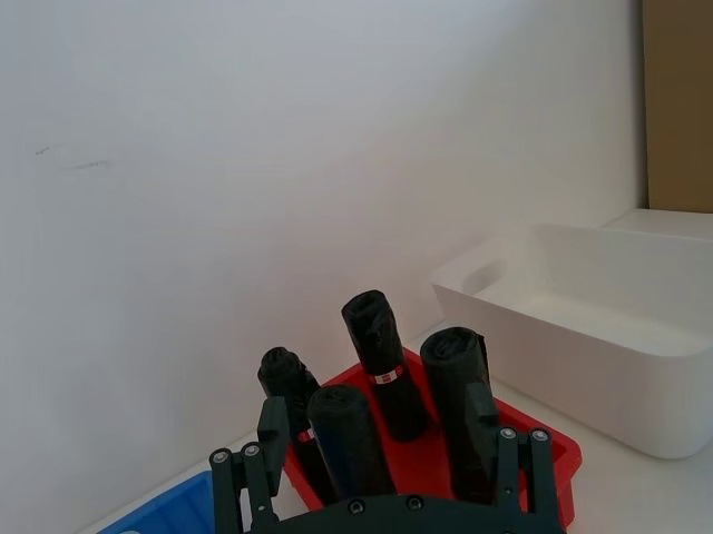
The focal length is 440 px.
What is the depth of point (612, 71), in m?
0.737
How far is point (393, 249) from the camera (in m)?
0.596
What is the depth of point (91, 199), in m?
0.420
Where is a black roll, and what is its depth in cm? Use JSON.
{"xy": [368, 314], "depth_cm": 39.5}
